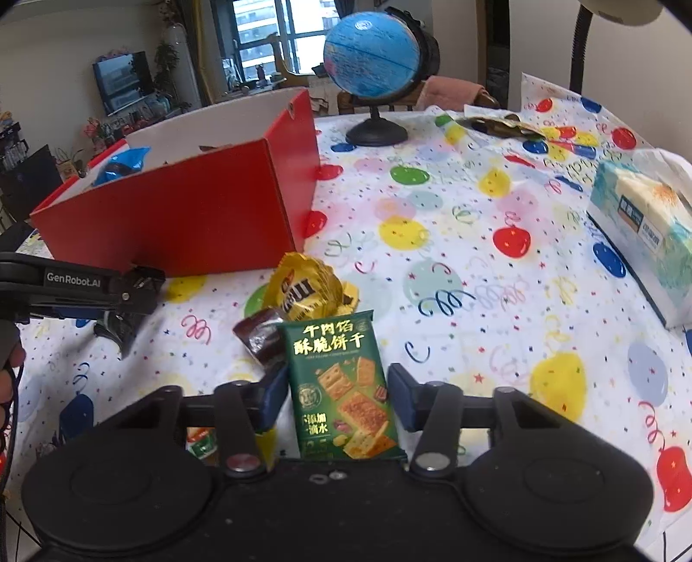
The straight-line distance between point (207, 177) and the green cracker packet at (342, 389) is 16.1 centimetres.
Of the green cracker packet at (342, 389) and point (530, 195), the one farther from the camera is point (530, 195).
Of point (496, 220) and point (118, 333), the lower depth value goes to point (118, 333).
